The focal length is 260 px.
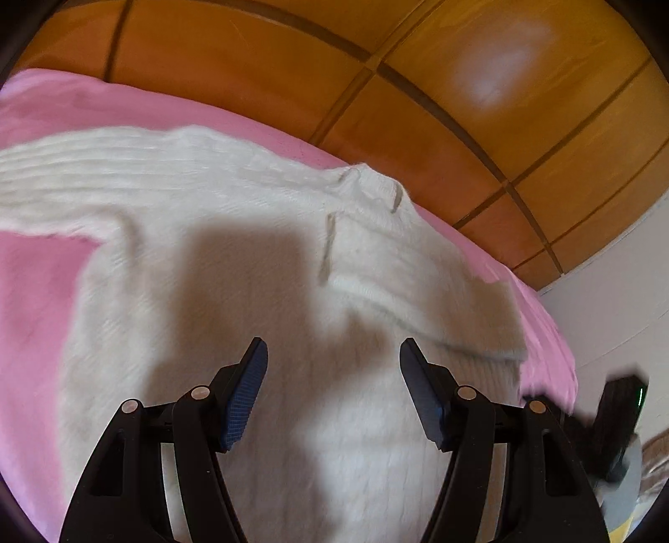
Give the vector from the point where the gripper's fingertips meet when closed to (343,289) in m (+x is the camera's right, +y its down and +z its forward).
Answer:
(0.007, -0.026, 0.053)

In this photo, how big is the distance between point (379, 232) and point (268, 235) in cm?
11.5

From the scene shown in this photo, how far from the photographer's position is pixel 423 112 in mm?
304

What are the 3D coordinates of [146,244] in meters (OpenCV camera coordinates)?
(-0.110, -0.019, 0.122)

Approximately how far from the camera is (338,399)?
5.33 inches

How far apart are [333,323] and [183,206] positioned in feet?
0.44

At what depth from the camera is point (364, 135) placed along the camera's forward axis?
34.0 centimetres

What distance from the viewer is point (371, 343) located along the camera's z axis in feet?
0.56

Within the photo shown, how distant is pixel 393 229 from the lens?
26.7 cm

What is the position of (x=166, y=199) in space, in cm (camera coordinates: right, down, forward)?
(-11.9, -5.5, 14.8)

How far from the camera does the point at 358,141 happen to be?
0.35m

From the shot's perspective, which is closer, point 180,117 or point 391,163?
point 180,117

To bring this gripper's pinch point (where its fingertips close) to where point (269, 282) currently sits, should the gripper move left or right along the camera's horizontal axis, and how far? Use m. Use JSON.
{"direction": "left", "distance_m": 0.040}

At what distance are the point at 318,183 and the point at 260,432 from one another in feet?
0.76

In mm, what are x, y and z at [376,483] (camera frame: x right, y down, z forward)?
(25, 123, 115)

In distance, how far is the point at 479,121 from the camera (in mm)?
305

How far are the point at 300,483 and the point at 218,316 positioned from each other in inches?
3.86

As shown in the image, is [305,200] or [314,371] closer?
[314,371]

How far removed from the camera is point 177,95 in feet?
0.79

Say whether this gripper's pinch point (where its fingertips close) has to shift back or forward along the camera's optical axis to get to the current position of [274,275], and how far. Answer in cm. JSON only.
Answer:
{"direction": "forward", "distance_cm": 3.3}

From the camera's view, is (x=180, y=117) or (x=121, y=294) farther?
(x=180, y=117)

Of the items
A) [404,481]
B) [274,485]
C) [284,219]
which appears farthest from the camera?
[284,219]

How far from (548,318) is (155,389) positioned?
101.3cm

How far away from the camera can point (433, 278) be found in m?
0.26

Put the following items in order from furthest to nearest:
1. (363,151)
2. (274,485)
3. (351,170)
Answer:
(363,151) > (351,170) > (274,485)

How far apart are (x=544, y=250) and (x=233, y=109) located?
0.86 metres

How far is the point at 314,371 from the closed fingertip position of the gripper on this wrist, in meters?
0.02
